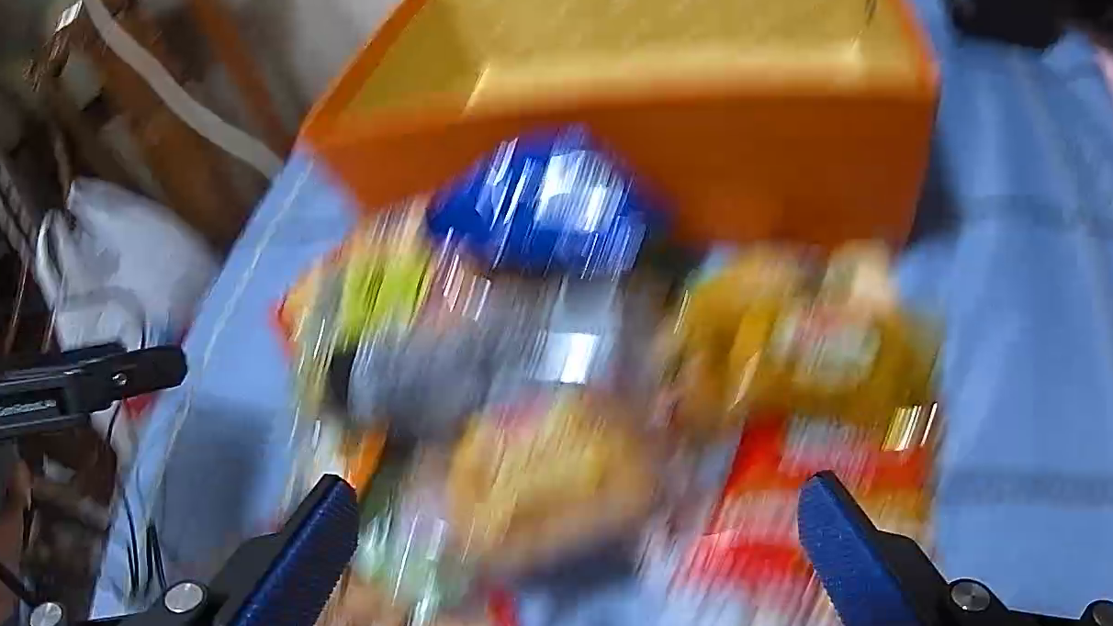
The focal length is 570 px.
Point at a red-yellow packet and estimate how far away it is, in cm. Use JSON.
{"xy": [738, 579], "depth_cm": 16.4}
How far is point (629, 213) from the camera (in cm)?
20.9
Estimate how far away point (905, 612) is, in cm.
6.3
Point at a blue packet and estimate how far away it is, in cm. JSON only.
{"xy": [544, 206], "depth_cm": 21.5}
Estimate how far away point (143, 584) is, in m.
0.302
